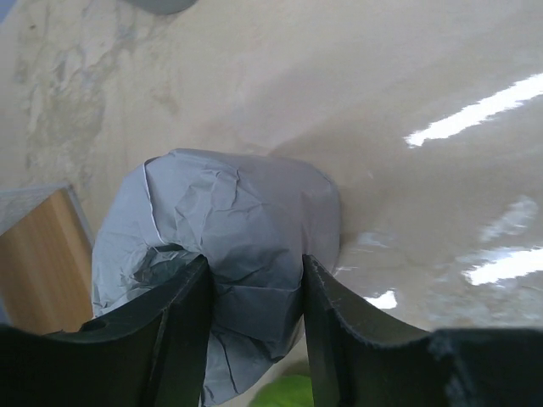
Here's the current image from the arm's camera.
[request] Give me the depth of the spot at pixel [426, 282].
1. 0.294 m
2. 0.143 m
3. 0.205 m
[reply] 3.
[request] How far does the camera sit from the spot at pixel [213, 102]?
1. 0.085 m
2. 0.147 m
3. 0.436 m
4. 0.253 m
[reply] 4.
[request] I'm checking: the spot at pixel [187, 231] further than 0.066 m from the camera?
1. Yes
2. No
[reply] 1.
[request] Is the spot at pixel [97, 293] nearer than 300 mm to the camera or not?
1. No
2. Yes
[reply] 2.
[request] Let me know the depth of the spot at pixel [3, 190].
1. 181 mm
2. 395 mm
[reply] 2.
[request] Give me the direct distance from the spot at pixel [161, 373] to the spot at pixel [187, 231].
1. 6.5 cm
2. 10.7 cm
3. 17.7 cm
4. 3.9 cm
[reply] 1.
